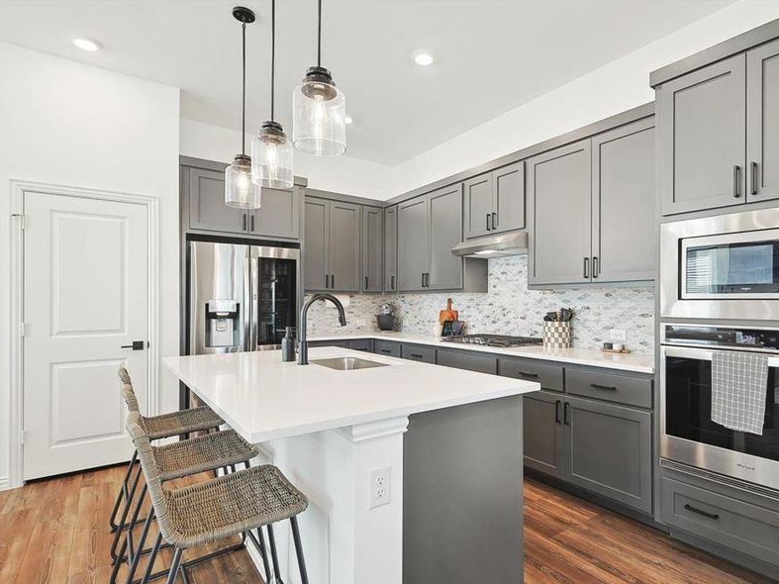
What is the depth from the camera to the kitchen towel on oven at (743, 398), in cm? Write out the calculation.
Edges: (739, 351), (739, 432)
Physical size across the view ≈ 36.2 cm
Apparent size = 432 − 351 = 81 px
Focal length ≈ 440 px
Depth = focal length × physical size / apparent size = 440 × 36.2 / 81 = 196.6 cm
